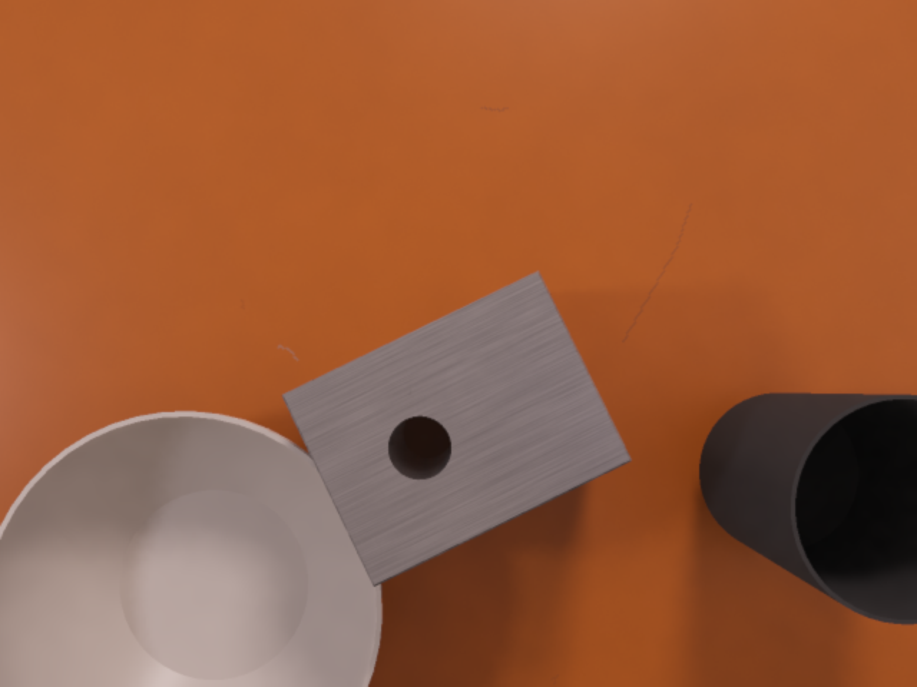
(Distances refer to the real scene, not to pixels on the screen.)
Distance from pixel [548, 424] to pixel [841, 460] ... 4.6 in
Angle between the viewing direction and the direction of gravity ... 2 degrees
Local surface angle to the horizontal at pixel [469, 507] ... 0 degrees
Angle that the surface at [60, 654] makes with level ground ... 50 degrees
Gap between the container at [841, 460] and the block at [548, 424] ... 1.3 in
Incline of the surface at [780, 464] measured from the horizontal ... 89 degrees
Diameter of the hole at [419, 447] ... 0.6 in
